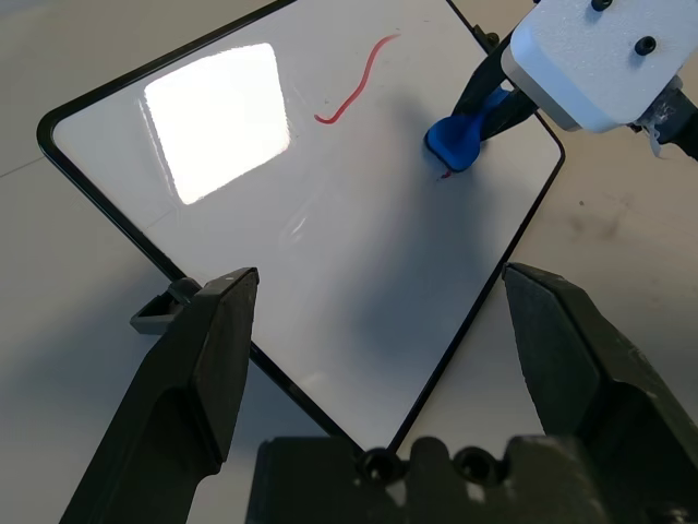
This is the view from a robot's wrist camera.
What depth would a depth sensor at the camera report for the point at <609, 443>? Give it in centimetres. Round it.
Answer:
Depth: 6 centimetres.
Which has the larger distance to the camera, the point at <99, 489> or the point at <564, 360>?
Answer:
The point at <564, 360> is the more distant one.
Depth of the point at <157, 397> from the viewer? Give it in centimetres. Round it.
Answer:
The camera is 5 centimetres from the point at <157, 397>.
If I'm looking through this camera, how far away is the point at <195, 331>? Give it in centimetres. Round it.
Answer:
6 centimetres from the camera.
